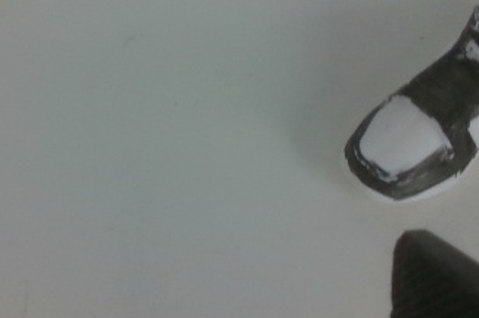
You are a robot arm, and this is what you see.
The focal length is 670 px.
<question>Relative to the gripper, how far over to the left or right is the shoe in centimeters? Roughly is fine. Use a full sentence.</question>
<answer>The left/right displacement of the shoe relative to the tool tip is 15 centimetres to the right.</answer>
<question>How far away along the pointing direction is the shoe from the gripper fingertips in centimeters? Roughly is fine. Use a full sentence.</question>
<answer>For the fingertips to be even with the shoe, the arm must advance 23 centimetres.</answer>
